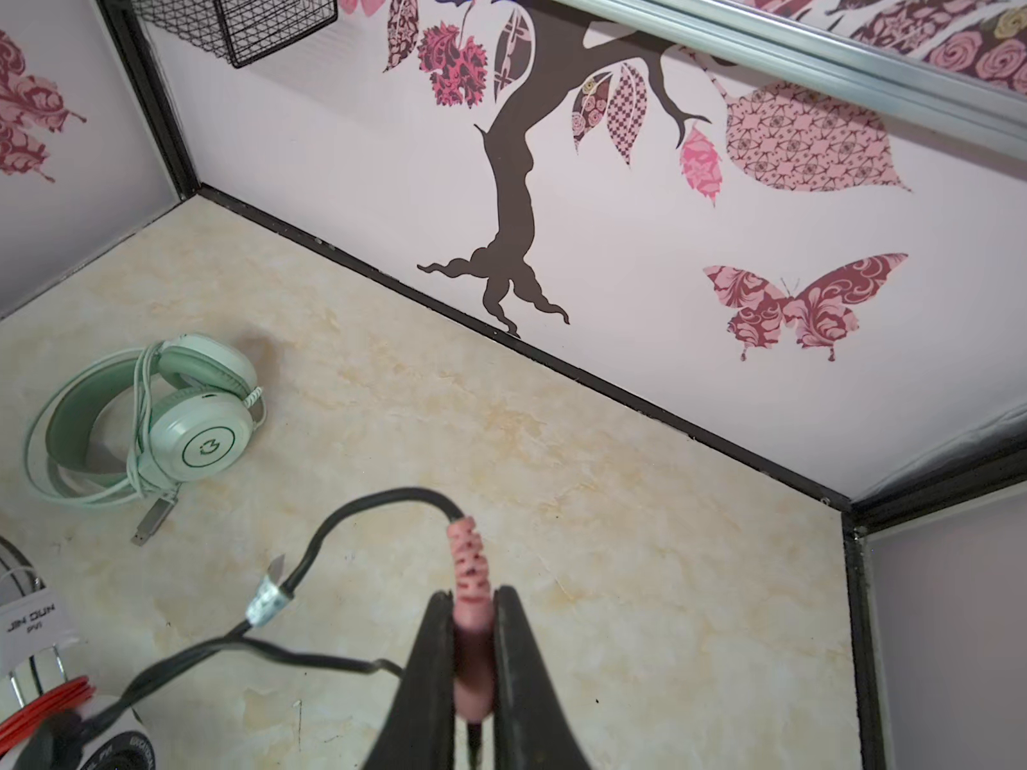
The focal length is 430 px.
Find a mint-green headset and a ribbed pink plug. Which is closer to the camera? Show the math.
Mint-green headset: pixel (189, 431), depth ≈ 42.9 cm
Ribbed pink plug: pixel (472, 605), depth ≈ 8.2 cm
Comparison: 8.2 < 42.9
Closer: ribbed pink plug
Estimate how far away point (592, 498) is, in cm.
55.0
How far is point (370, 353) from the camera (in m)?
0.619
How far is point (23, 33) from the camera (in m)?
0.523
